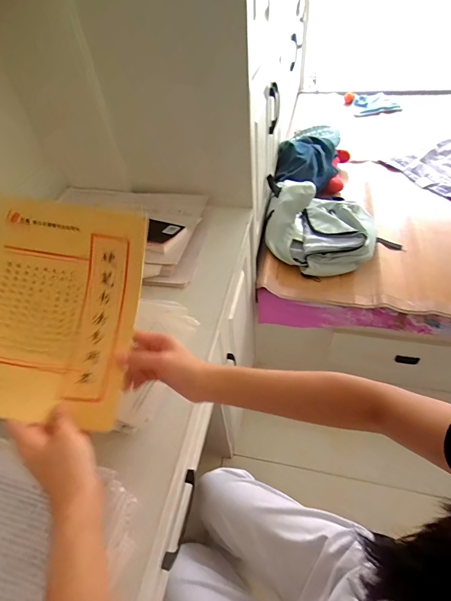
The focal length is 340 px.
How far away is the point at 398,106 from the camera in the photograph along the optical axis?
2.268 meters

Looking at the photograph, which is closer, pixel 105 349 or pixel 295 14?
pixel 105 349

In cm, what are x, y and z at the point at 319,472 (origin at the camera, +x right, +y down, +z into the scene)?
(30.1, 55.2, 110.4)

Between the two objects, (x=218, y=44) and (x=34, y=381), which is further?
(x=218, y=44)

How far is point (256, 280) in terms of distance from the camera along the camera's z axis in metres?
1.067

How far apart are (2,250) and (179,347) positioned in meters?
0.237

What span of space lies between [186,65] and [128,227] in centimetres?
48.7

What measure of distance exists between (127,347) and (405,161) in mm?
1688

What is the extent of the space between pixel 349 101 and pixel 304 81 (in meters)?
0.413

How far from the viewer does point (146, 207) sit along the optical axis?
0.827 m

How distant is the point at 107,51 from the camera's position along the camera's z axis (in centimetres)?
69.9

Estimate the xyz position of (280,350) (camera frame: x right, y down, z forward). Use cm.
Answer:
(21.0, 19.1, 130.6)

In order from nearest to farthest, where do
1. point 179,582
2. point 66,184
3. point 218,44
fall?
point 179,582, point 218,44, point 66,184

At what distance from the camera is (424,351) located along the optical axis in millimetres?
1107

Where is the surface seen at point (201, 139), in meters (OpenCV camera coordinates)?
(-0.055, -0.370, 0.790)

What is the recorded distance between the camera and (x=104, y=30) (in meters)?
0.674

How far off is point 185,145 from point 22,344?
61.2cm

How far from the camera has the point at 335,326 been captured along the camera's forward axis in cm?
110.8

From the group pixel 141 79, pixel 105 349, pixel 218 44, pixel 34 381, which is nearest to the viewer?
pixel 34 381

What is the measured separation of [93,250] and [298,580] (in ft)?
1.954

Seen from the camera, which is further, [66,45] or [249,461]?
[249,461]

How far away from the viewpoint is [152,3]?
0.637 m

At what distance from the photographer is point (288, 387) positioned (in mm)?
411
